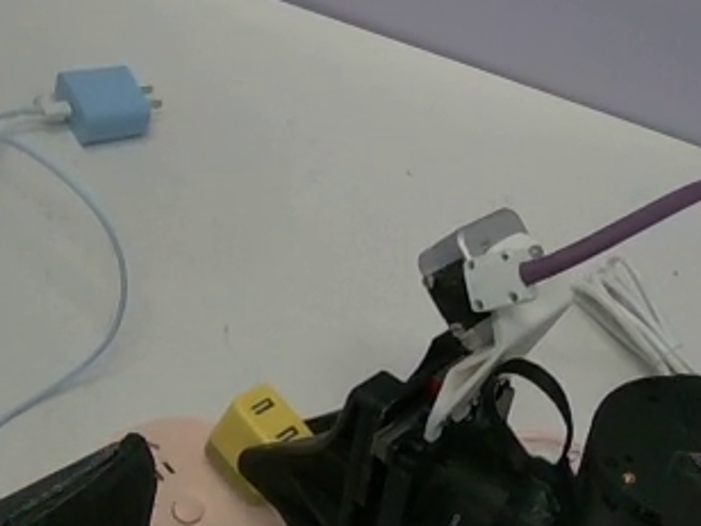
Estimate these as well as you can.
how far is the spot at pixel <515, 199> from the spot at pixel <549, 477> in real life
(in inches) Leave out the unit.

15.4

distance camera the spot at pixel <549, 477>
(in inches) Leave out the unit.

13.0

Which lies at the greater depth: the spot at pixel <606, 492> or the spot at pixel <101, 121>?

spot at pixel <101, 121>

